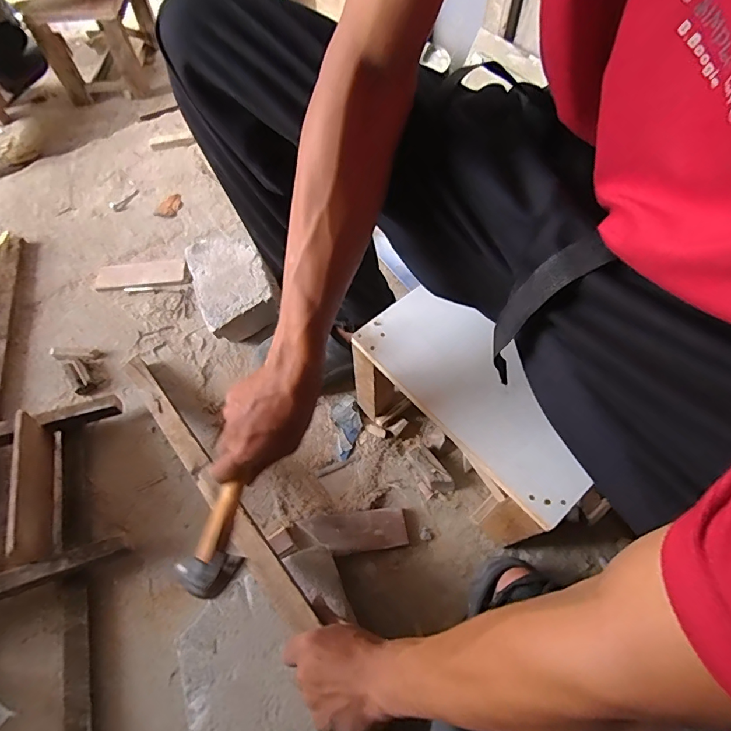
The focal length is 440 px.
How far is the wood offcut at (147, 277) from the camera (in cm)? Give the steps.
Edge pixels: (94, 280), (188, 271)
True size ~ 18.8 cm
Apparent size = sqrt((188 - 94)**2 + (280 - 271)**2) = 94 px
Distance from the camera = focal length * true size / apparent size = 440 * 18.8 / 94 = 88.0 cm
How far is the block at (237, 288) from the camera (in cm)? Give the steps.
Edge pixels: (210, 236), (253, 336)
True size ~ 20.0 cm
Apparent size = sqrt((253 - 210)**2 + (336 - 236)**2) = 109 px
Distance from the camera = focal length * true size / apparent size = 440 * 20.0 / 109 = 80.7 cm
